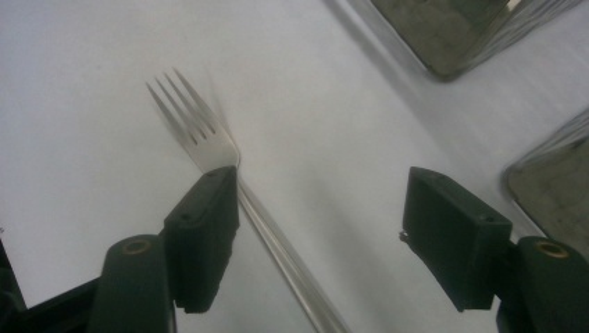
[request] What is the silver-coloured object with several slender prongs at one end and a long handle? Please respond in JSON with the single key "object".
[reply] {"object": "fork"}
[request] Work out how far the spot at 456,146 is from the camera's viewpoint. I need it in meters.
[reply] The camera is 0.164 metres from the spot at 456,146.
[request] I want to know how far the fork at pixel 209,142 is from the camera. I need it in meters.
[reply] 0.172 metres, roughly.
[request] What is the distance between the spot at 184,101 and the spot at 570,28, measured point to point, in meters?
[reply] Around 0.231 metres, point to point.
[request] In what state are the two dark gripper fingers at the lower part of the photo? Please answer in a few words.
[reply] Open, spread apart
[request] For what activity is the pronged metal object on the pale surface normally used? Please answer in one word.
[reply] Eating
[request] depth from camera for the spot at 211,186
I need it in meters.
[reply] It's roughly 0.085 metres from the lens.
